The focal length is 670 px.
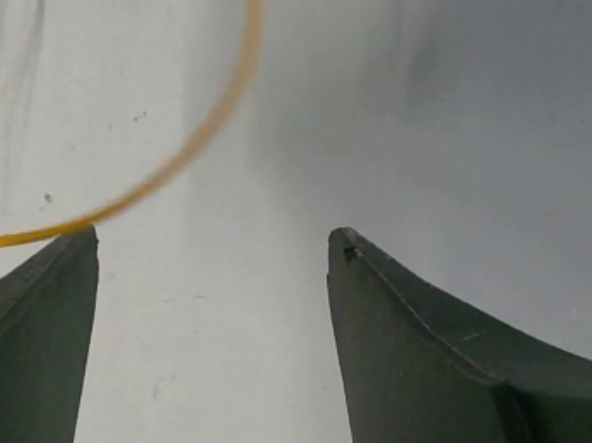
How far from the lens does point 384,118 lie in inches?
6.73

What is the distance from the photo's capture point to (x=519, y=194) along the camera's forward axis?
16.1 centimetres

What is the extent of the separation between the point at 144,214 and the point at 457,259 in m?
0.10

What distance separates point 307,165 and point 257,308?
51 mm

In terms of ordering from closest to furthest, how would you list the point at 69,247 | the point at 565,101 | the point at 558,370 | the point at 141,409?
the point at 558,370 < the point at 69,247 < the point at 565,101 < the point at 141,409

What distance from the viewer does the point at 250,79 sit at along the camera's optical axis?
18.5 centimetres

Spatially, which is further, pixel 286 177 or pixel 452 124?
pixel 286 177

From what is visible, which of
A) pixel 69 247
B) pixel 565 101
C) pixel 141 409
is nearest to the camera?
pixel 69 247

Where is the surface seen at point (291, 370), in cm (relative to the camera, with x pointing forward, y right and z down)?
(21.0, -0.2, 4.5)

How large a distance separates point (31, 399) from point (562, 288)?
121 mm

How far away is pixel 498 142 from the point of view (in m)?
0.16

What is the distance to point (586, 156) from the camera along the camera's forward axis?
0.15 m

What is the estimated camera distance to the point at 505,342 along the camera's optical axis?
87 millimetres

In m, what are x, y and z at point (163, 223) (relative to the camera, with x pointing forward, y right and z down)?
(0.218, -0.045, 0.000)

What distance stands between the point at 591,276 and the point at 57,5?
0.583 feet

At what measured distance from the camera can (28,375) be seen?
0.303ft

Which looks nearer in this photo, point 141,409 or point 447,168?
point 447,168

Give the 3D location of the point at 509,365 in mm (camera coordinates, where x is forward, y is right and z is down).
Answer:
(77, 23, 15)

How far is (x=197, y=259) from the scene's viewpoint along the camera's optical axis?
21.5 cm

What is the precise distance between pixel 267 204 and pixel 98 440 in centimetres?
14.0

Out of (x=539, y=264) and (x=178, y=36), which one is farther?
(x=178, y=36)

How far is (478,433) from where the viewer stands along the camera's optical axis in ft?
0.22

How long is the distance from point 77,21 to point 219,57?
5.8 centimetres
